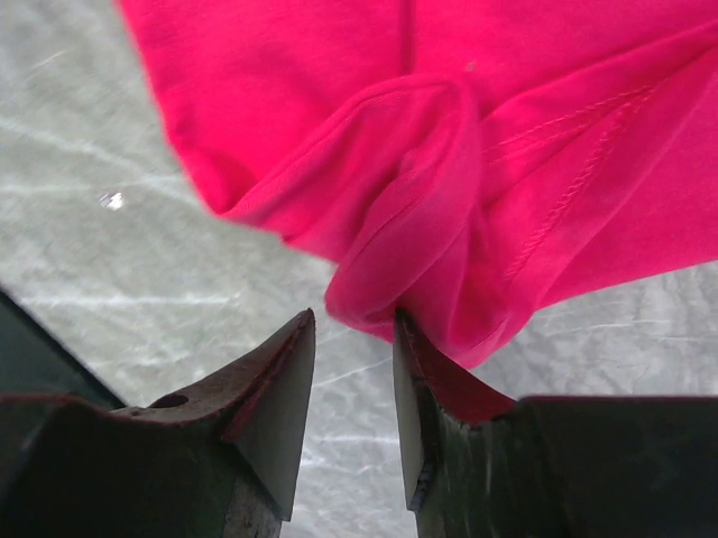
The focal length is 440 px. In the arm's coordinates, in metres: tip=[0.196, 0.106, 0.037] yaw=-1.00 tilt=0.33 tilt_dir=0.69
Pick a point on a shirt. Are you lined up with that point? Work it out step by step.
Shirt: at (449, 169)
Spot straight below the gripper: (353, 313)
Error right in the picture ≈ 0.028 m
Error up in the picture ≈ 0.052 m
Picture right, in the arm's axes = (cos(yaw), sin(yaw)) = (cos(-1.00), sin(-1.00)) = (0.540, -0.841)
Picture up, in the arm's axes = (-sin(yaw), cos(yaw)) = (0.841, 0.540)
Move = error right × picture right + error up × picture up = 0.028 × (0.540, -0.841) + 0.052 × (0.841, 0.540) = (0.059, 0.005) m
Goal = tip + move = (0.196, 0.106) + (0.059, 0.005) = (0.255, 0.111) m
Distance to move = √(0.059² + 0.005²) = 0.059 m
Lined up (within 0.02 m)? 0.059 ≥ 0.02, so no
